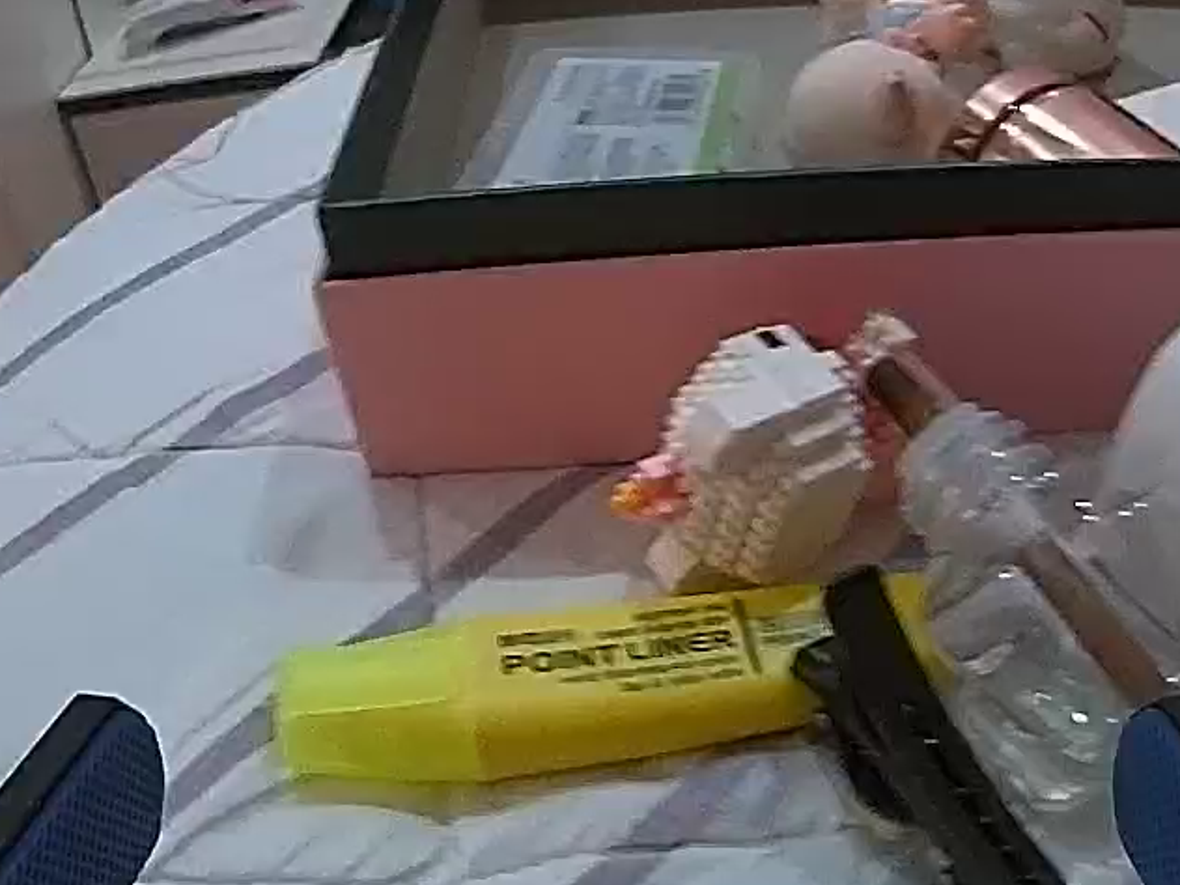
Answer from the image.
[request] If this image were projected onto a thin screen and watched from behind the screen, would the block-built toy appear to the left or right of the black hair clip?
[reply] Right.
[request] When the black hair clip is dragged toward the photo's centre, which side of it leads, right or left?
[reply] Left.
